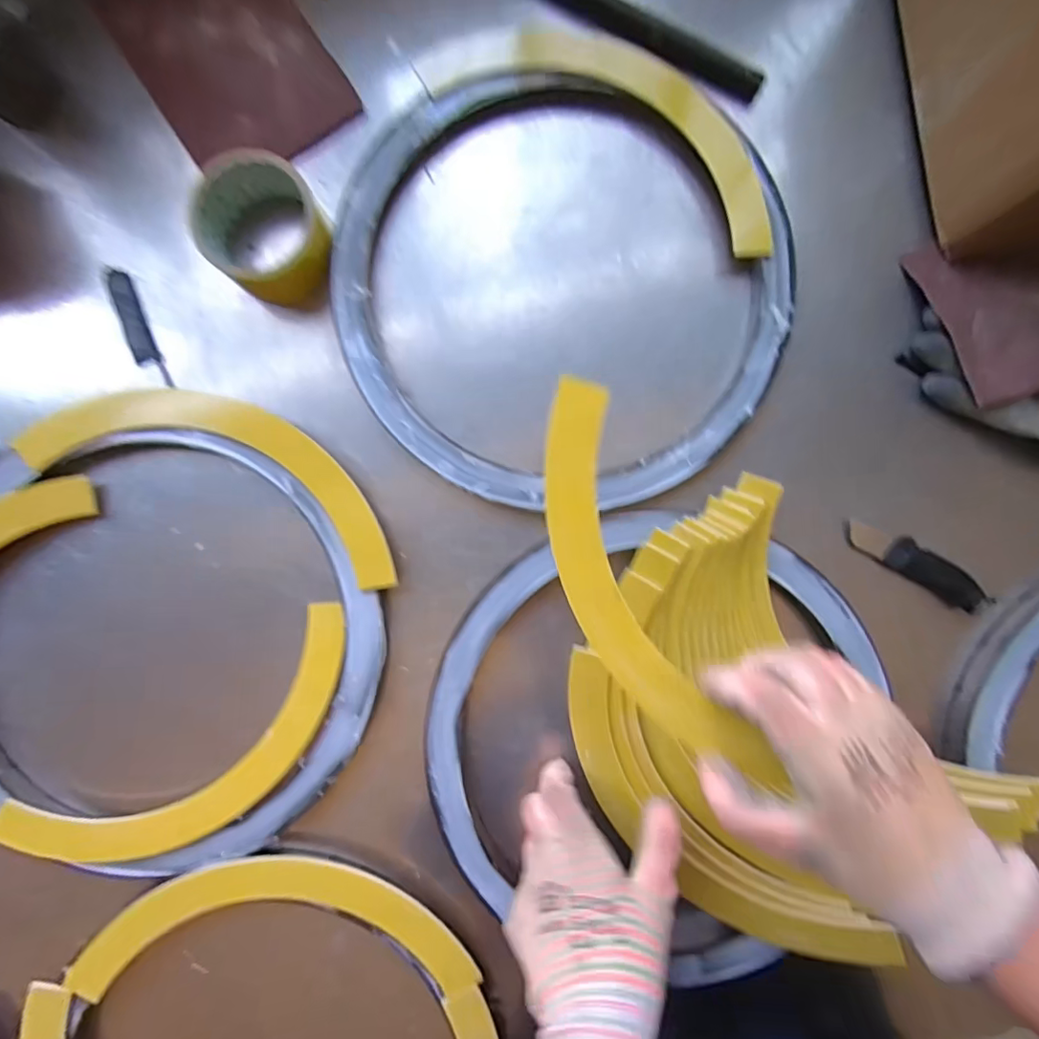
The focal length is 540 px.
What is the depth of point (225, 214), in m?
0.372
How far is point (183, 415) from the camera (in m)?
0.394
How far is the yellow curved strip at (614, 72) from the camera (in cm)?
40.2
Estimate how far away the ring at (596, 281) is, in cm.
40.3
